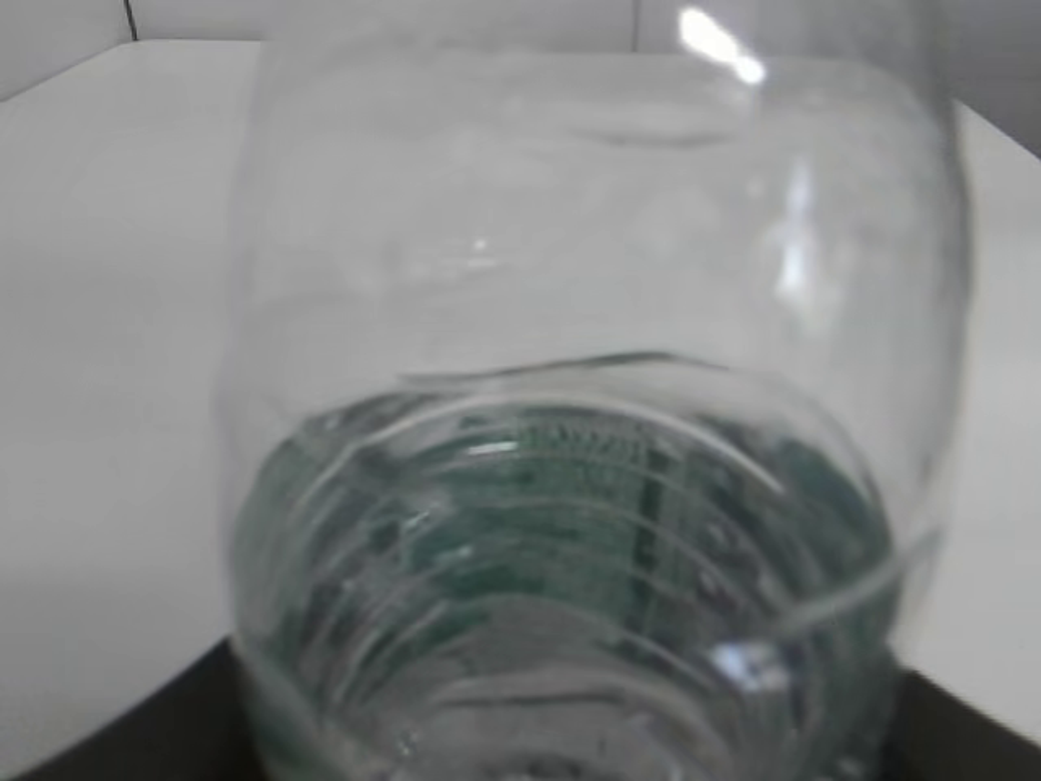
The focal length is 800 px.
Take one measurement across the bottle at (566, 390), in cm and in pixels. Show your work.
Real span ≈ 23.8 cm
Endpoints: (220, 390), (958, 390)
Apparent span = 958 - 220 = 738 px
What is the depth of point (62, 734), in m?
0.161
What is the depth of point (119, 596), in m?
0.189
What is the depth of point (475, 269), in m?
0.325
